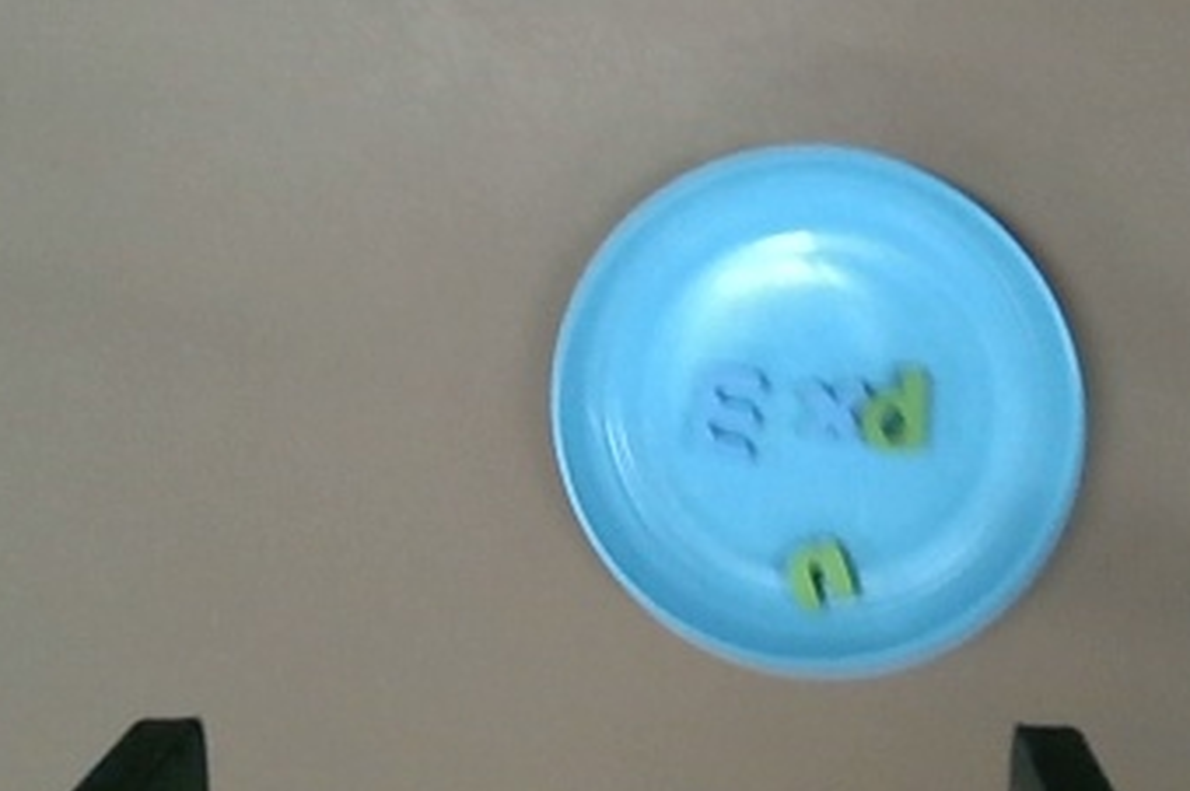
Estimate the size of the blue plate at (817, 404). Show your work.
Real size ≈ 20.0 cm
Edges: (554, 411), (1083, 411)
Size in pixels = 1083 - 554 = 529 px
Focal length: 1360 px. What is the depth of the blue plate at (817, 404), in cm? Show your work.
Distance = focal length · real size / size in pixels = 1360 · 20.0 / 529 = 51.4 cm
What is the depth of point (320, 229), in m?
0.567
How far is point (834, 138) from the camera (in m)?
0.525
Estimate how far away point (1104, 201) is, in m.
0.508
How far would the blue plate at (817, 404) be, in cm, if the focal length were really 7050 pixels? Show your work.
Distance = focal length · real size / size in pixels = 7050 · 20.0 / 529 = 266.5 cm
